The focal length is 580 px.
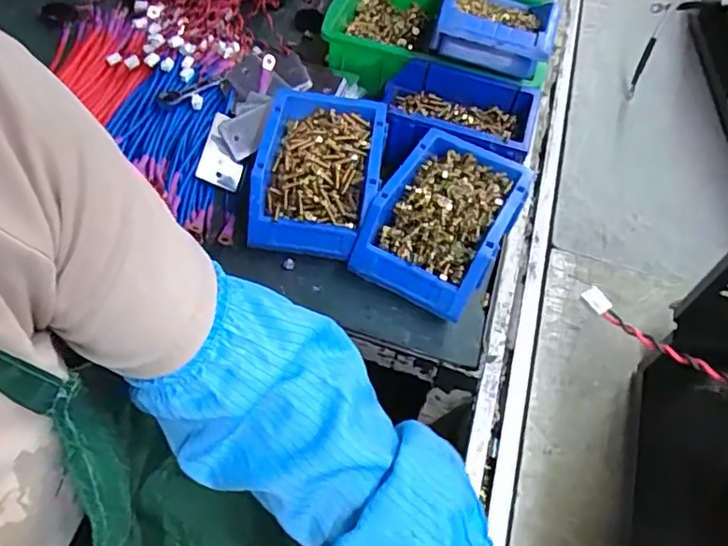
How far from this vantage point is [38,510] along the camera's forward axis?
0.241 m

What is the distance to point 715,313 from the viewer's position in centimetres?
45.1

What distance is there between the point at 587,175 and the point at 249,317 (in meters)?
0.488

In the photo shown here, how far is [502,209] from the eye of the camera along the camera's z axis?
0.495m

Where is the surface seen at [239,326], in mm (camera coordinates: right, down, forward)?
(-66, 29, 308)

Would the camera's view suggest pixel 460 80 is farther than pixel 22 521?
Yes

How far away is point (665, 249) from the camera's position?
58.6 cm

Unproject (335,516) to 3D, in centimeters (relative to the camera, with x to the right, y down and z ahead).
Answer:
(-1.6, 13.8, 32.8)

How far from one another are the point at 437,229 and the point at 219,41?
1.162 feet

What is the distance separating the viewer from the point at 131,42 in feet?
2.132

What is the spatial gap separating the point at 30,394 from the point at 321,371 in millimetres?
152

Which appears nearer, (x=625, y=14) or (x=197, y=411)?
(x=197, y=411)

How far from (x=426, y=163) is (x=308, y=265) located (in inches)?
5.57

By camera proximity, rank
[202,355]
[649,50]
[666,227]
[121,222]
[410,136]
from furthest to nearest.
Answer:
[649,50] > [666,227] > [410,136] > [202,355] > [121,222]

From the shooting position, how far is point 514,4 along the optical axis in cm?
65.5

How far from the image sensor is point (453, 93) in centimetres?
60.1

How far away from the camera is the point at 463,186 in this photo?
1.664 ft

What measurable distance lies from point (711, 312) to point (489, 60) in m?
0.309

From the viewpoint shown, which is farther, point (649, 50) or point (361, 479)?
point (649, 50)

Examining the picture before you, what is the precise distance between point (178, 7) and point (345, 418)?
0.557m

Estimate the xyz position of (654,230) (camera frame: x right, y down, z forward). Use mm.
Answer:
(303, -44, 605)

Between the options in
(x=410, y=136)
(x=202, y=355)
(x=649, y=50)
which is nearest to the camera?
(x=202, y=355)

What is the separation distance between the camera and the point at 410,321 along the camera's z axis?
50.0 centimetres
